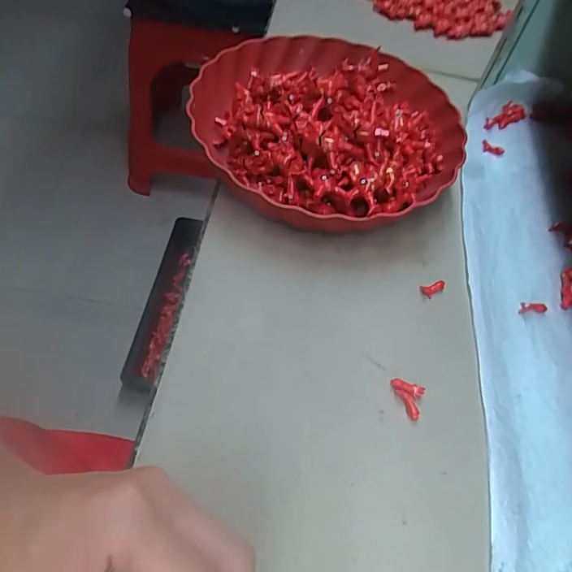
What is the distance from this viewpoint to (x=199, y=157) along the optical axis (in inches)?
49.08

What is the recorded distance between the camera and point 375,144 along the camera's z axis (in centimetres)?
38.3

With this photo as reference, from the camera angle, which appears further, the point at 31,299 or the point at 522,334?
the point at 31,299

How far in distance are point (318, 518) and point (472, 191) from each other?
315mm

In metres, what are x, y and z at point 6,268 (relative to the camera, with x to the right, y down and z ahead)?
(-0.822, -0.051, 1.448)

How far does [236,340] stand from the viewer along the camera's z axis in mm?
350

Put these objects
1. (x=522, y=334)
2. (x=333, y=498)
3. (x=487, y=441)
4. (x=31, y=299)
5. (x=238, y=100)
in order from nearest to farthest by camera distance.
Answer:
(x=333, y=498)
(x=487, y=441)
(x=522, y=334)
(x=238, y=100)
(x=31, y=299)

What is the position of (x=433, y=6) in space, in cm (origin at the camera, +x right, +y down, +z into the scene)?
(18.6, -35.4, 62.2)

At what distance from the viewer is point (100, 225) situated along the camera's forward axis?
1.383 metres

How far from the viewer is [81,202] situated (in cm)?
140.1

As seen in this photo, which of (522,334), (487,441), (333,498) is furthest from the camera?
(522,334)

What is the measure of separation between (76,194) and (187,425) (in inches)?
49.54

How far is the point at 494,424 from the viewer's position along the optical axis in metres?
0.335

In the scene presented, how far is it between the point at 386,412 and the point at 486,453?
6.9 centimetres

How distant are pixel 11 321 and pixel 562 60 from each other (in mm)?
1202

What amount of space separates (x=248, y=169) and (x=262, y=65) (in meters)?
0.138

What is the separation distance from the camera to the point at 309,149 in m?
0.384

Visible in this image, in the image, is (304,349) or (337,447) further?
(304,349)

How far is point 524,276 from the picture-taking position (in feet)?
1.297

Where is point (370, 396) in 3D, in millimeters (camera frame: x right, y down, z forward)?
(58, 76, 340)

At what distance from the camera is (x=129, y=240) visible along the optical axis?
1361mm

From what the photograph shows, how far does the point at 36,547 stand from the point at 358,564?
0.184m

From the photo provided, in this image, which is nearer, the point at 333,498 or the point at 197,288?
the point at 333,498
